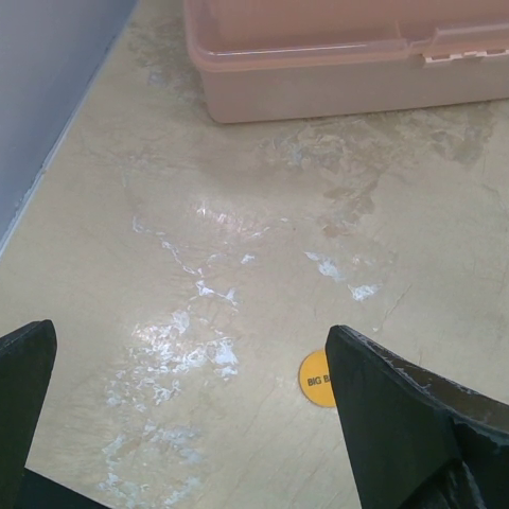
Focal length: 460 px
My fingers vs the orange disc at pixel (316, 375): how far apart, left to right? 9.7 centimeters right.
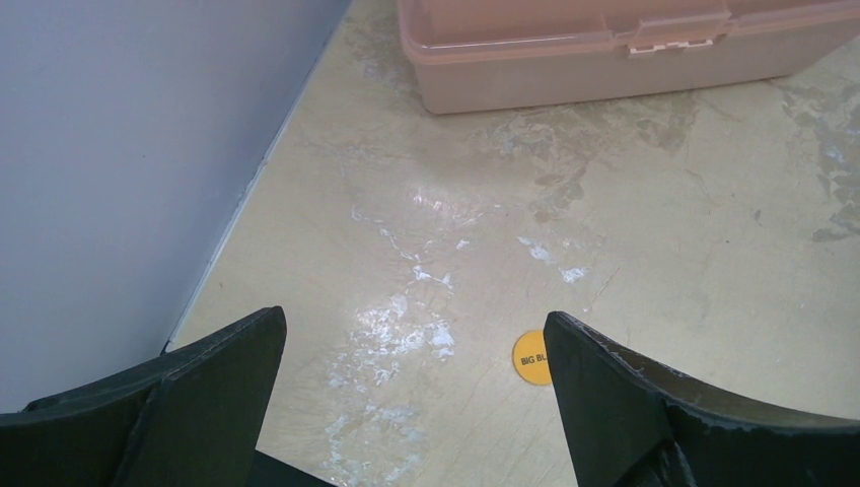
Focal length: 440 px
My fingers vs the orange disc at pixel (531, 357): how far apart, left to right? 9.4 centimeters right.
